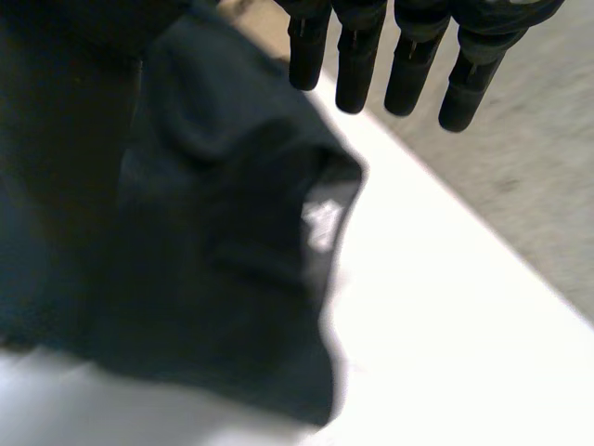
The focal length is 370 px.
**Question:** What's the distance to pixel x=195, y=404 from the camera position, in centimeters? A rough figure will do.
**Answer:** About 17 centimeters.

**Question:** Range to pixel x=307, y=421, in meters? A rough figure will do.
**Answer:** About 0.19 meters.

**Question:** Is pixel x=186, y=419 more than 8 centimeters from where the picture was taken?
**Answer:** Yes.

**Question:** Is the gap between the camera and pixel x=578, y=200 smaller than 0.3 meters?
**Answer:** No.

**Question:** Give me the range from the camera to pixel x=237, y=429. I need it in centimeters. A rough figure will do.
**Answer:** About 17 centimeters.

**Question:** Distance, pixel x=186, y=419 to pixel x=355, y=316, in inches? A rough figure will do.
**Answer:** About 6 inches.

